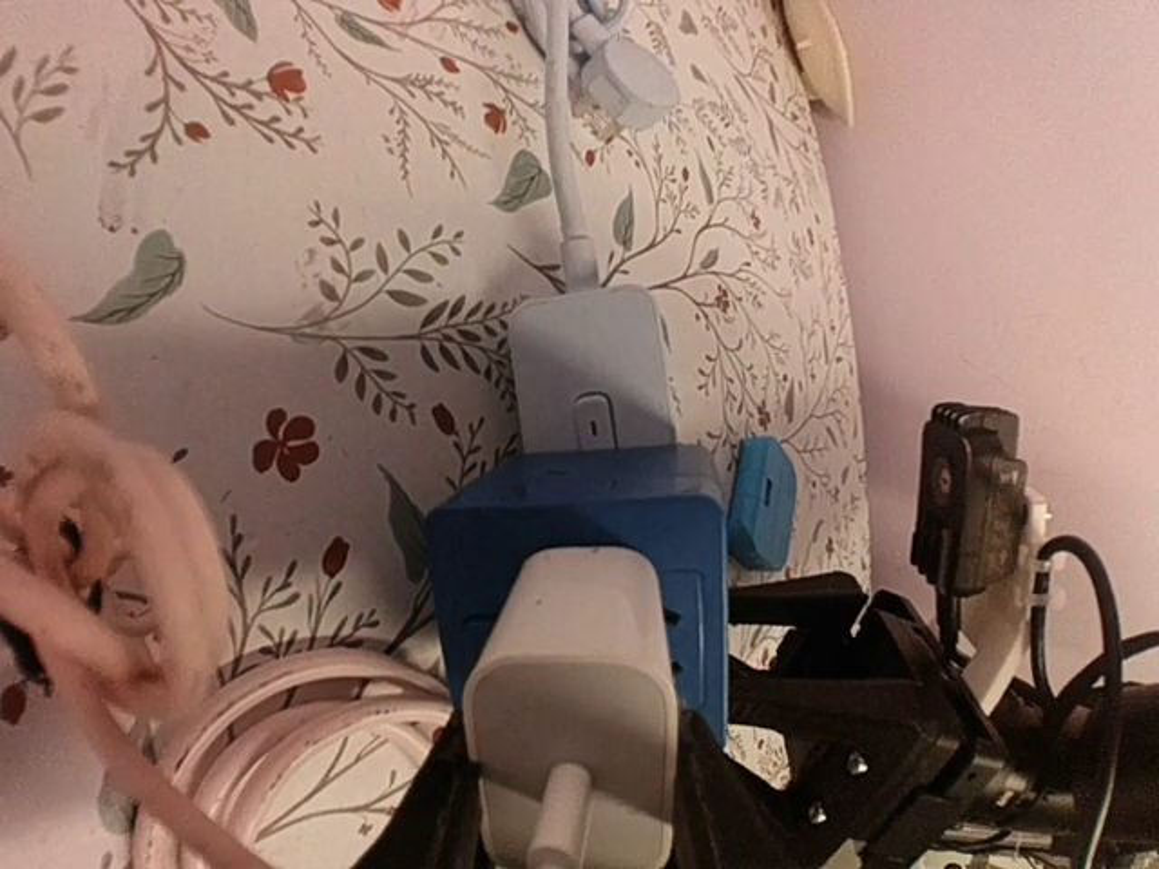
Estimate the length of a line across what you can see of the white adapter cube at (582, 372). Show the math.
Physical size ≈ 4.2 cm
Edge pixels: (514, 381), (665, 363)
Size in pixels = √((665 − 514)² + (381 − 363)²) = 152 px
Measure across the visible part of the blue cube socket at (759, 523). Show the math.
Physical size ≈ 6.9 cm
Edge pixels: (754, 569), (771, 438)
Size in pixels = √((771 − 754)² + (569 − 438)²) = 132 px
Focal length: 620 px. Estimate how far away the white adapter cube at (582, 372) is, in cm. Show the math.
Depth = focal length × physical size ÷ size in pixels = 620 × 4.2 ÷ 152 = 17.1 cm
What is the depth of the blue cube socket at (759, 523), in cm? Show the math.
Depth = focal length × physical size ÷ size in pixels = 620 × 6.9 ÷ 132 = 32.4 cm
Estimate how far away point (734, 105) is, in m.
0.363
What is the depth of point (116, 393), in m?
0.100
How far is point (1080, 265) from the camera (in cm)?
44.1
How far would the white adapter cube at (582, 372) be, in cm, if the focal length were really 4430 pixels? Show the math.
Depth = focal length × physical size ÷ size in pixels = 4430 × 4.2 ÷ 152 = 122.4 cm
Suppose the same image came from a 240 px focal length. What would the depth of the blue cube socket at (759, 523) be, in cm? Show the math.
Depth = focal length × physical size ÷ size in pixels = 240 × 6.9 ÷ 132 = 12.5 cm
